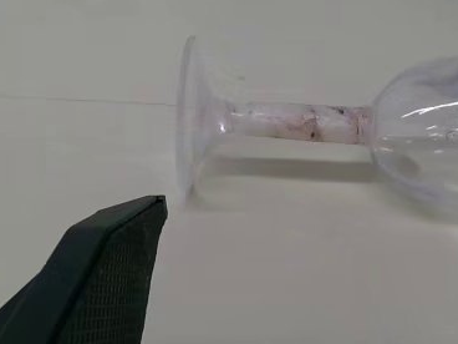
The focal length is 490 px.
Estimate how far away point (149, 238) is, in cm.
9.1
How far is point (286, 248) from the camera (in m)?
0.205
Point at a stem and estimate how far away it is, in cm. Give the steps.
Position in the image: (264, 120)
Opposite edges: (230, 119), (368, 126)
Size in the image = sqrt((368 - 230)^2 + (126 - 119)^2) = 138 px
Real size ≈ 6.2 cm
Distance = focal length * real size / size in the image = 490 * 6.2 / 138 = 22.0 cm
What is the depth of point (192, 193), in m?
0.227
